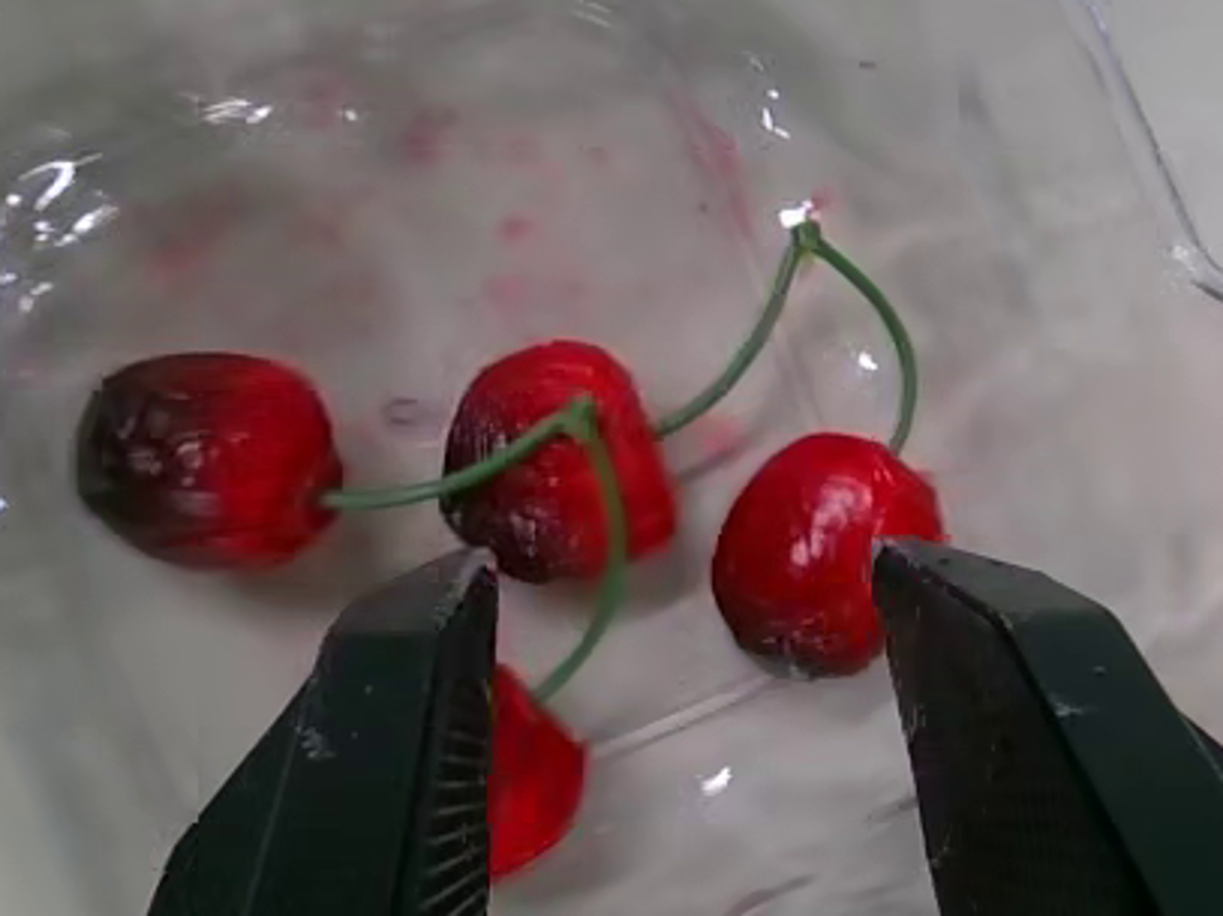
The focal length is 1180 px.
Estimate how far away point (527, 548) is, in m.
0.156
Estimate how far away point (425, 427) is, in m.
0.169
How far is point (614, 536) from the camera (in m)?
0.157
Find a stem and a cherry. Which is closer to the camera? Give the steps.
Stem: at (806, 238), depth ≈ 17.4 cm
Cherry: at (800, 533), depth ≈ 15.3 cm
Comparison: 15.3 < 17.4
Closer: cherry
